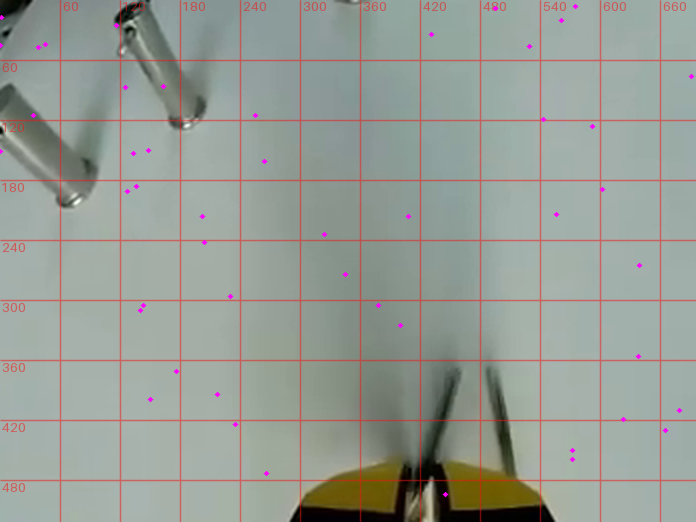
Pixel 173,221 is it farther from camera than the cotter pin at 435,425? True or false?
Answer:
True.
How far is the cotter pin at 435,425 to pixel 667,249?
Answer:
11.5 centimetres.
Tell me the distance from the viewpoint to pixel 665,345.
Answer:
12.2 centimetres.
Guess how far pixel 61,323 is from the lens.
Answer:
14.7 centimetres.
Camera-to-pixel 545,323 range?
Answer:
13.1 centimetres.
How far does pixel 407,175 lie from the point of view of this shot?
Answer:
15.4 centimetres.
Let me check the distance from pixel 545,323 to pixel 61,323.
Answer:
18.7 centimetres.
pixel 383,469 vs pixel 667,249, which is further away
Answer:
Pixel 667,249.
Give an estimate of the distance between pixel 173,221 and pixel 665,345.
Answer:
19.3 centimetres.
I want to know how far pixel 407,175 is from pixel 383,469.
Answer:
10.2 centimetres.
